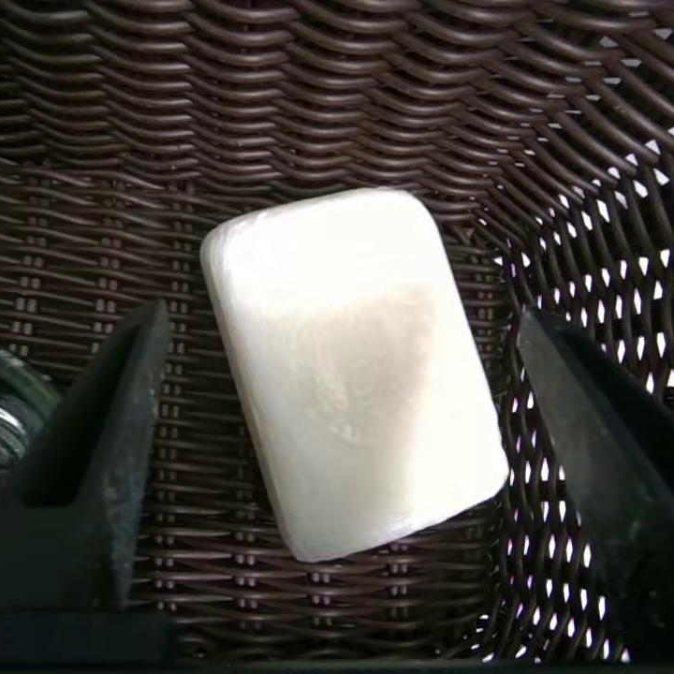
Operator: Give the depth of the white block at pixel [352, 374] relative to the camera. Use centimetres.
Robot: 15.6 cm
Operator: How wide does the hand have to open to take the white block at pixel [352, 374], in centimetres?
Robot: 6.4 cm
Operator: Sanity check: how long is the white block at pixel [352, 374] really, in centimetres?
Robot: 9.1 cm
